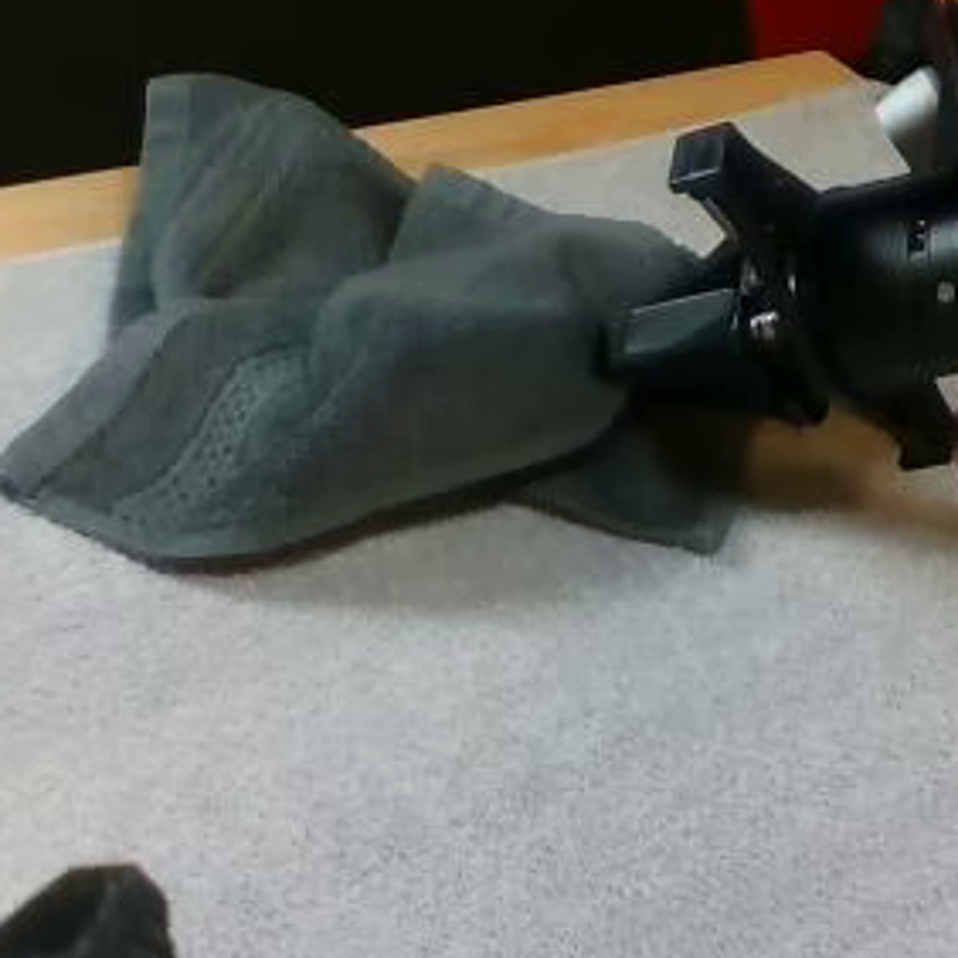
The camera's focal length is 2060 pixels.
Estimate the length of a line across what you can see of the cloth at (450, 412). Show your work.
Actual size ≈ 23.6 cm
Endpoints: (117, 290), (729, 514)
Size in pixels = √((729 − 117)² + (514 − 290)²) = 652 px
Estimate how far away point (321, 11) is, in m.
1.11
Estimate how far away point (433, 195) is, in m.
0.79
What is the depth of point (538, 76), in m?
1.22
